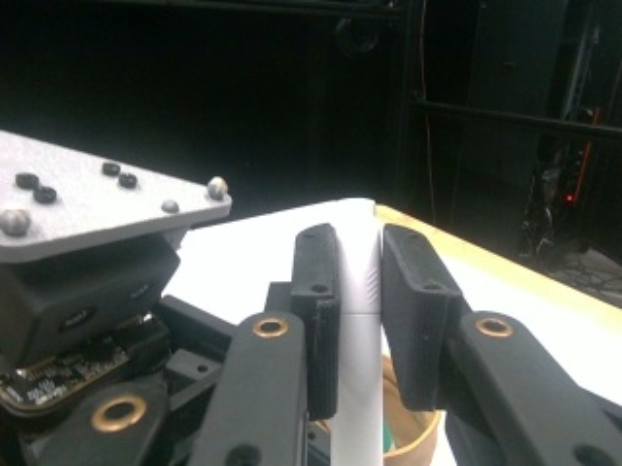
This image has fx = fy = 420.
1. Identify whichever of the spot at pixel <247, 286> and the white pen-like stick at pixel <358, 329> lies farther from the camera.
the spot at pixel <247, 286>
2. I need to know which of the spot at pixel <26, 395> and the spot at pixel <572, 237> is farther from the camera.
the spot at pixel <572, 237>
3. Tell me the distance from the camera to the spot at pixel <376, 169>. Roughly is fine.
162 cm
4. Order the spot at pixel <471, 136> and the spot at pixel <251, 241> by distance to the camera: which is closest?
the spot at pixel <251, 241>
